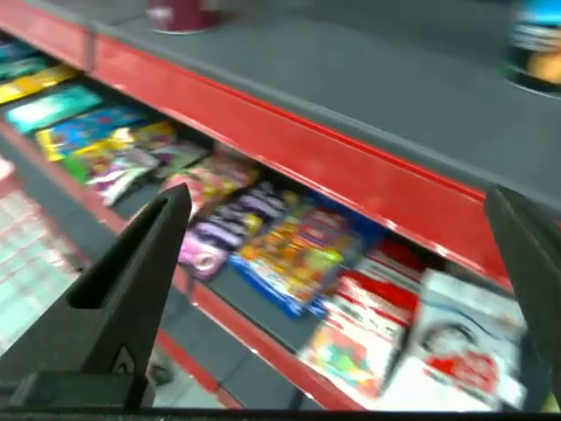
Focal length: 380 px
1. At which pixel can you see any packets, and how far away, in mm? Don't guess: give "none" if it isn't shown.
(283,244), 671 mm
